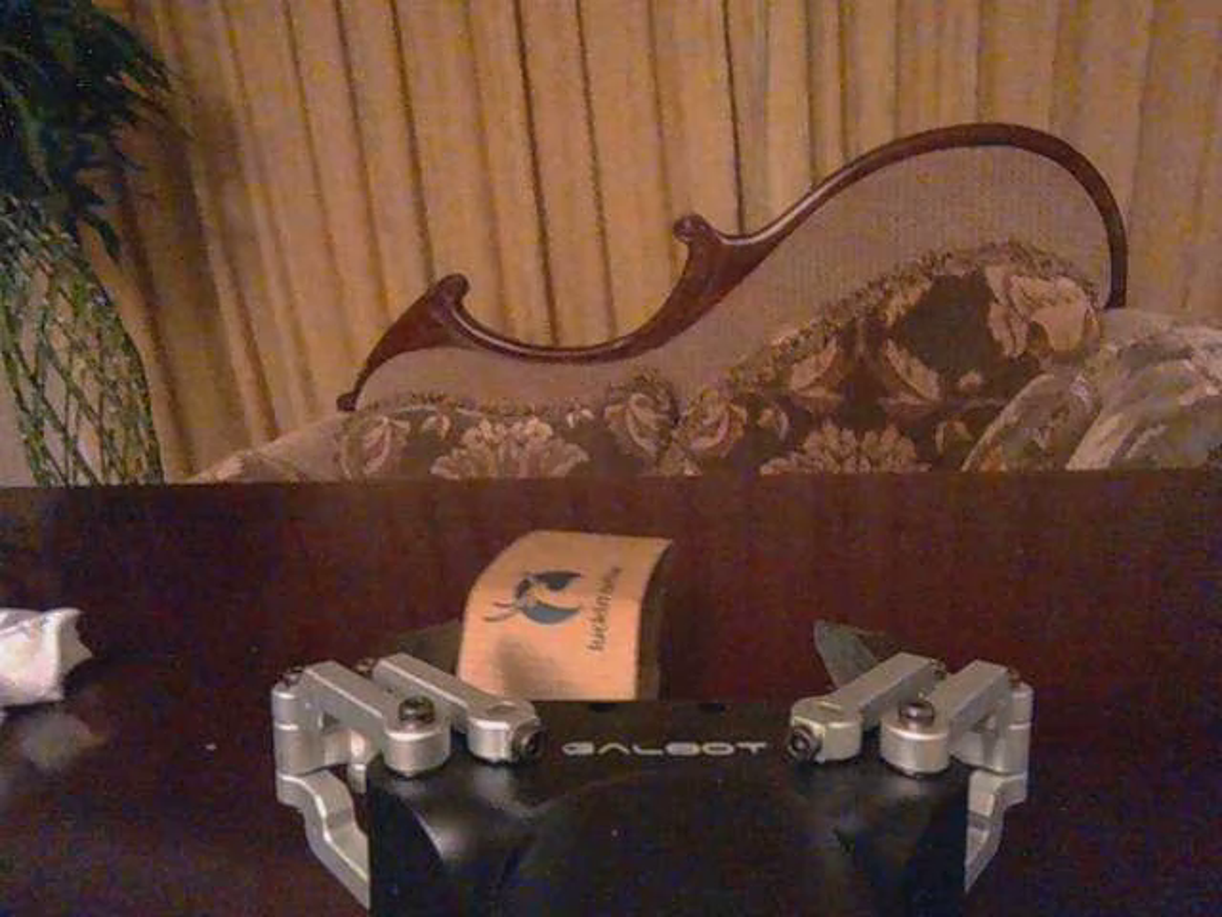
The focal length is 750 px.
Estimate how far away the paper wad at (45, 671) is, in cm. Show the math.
Physical size ~ 3.6 cm
Edge pixels: (45, 612), (45, 703)
Size in the image = 703 - 612 = 91 px
Distance from the camera = focal length * physical size / size in the image = 750 * 3.6 / 91 = 29.7 cm
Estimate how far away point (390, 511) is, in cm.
45.9
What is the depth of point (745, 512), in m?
0.402
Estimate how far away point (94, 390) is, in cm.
197.0
